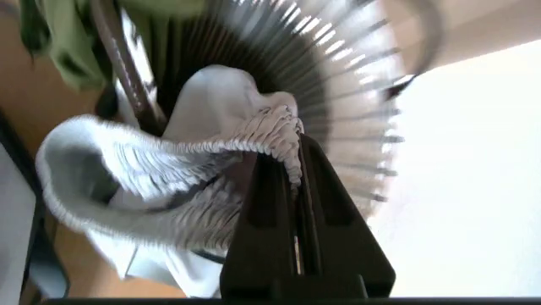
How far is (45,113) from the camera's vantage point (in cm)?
50.6

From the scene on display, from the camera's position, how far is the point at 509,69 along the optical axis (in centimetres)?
65.7

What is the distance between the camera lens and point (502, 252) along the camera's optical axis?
1.836 ft

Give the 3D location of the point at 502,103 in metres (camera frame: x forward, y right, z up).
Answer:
(0.649, 0.558, 0.119)

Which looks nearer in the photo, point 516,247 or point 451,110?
point 516,247

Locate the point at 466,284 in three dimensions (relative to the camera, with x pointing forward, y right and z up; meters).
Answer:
(0.593, 0.430, -0.285)

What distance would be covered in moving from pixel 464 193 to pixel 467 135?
0.497ft

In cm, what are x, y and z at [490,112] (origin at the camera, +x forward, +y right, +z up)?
(66.5, 54.3, 10.1)

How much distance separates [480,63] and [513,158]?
10.82 inches

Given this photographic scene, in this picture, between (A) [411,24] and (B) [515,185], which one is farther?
(A) [411,24]

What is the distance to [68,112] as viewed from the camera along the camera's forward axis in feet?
1.714

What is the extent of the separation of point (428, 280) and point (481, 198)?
0.759ft

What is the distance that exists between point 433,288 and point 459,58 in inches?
23.12

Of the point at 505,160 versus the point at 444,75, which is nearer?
the point at 505,160

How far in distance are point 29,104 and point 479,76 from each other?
101.4 centimetres

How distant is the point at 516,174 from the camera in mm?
584

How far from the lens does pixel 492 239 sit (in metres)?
0.581

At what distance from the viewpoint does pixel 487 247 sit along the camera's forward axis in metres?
0.583

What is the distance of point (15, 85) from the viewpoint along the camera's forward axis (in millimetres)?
479

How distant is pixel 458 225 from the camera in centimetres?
64.5

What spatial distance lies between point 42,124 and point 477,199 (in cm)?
92.6
